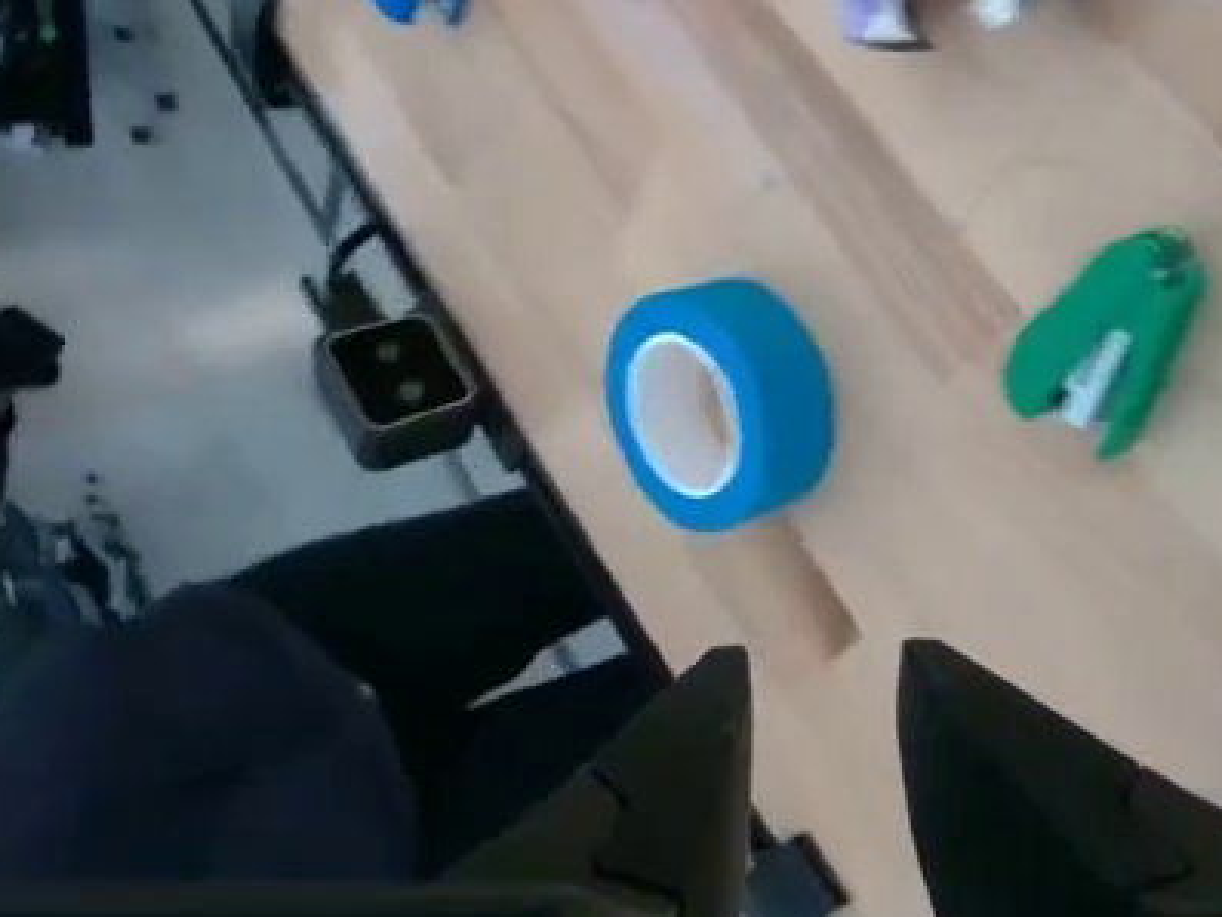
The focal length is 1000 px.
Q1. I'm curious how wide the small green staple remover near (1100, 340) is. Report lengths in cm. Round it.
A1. approximately 2 cm

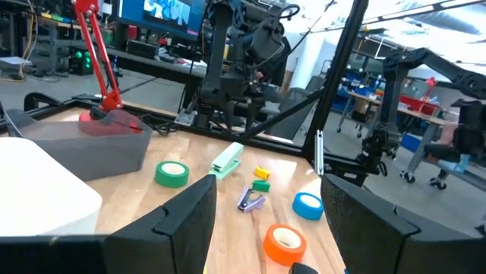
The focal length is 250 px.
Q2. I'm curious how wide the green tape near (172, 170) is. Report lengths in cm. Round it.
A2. approximately 6 cm

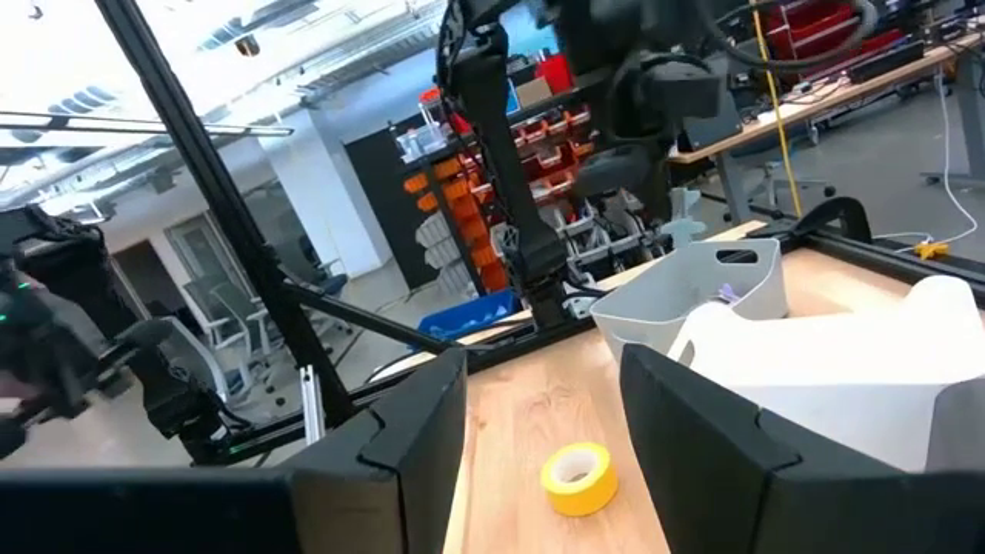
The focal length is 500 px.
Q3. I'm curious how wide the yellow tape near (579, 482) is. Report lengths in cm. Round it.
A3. approximately 6 cm

